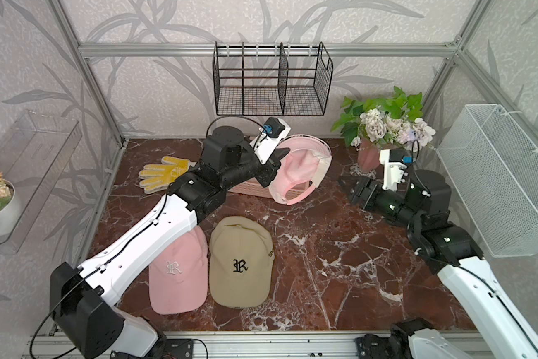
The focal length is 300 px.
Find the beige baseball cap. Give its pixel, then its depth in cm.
(241, 251), 83.0 cm
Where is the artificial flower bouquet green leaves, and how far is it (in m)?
(397, 118), 0.870 m
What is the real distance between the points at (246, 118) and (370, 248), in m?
0.657
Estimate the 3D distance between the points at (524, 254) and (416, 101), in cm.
46.1
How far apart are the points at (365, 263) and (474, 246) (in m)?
0.432
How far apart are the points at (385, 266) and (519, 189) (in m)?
0.403
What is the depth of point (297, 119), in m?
1.216
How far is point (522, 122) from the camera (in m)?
0.740
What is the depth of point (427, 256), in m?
0.517
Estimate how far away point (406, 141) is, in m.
0.872
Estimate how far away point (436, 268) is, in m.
0.523
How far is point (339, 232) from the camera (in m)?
0.973
